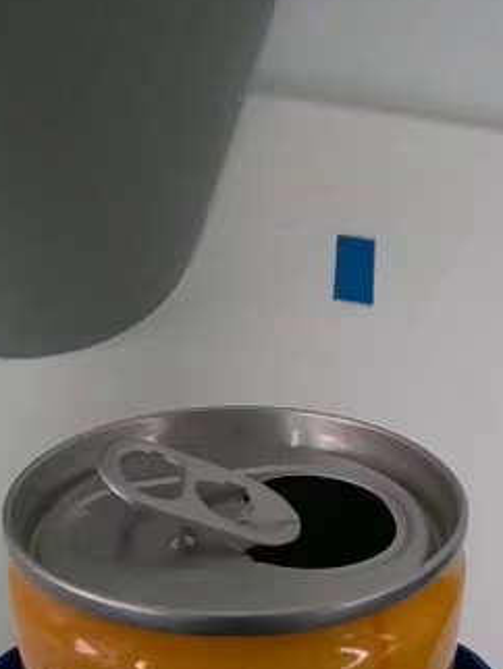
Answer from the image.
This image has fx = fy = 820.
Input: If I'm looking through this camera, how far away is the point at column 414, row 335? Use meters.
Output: Approx. 0.377 meters.
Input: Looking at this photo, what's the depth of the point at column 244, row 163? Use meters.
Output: Approx. 0.411 meters.
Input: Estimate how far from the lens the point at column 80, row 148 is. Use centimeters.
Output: Approx. 22.5 centimeters.
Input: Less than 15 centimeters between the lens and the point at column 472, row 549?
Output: No.
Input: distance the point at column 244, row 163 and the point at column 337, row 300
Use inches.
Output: Approx. 3.4 inches.
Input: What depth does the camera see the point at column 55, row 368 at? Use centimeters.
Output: Approx. 34.2 centimeters.
